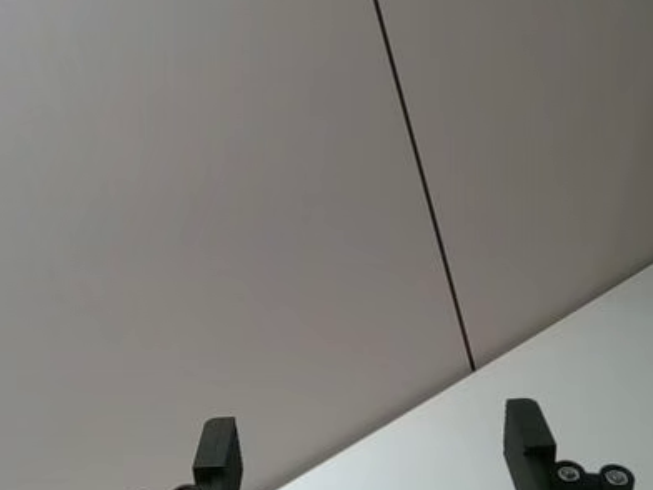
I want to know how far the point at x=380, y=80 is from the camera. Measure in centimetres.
52.0 cm, roughly.
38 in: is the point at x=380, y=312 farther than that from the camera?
No
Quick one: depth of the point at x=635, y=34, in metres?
Approximately 0.618 m.
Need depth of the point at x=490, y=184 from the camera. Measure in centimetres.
Its depth is about 58.6 cm.
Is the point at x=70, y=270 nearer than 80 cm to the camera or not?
Yes
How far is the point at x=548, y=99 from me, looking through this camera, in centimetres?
About 59.2 cm from the camera.
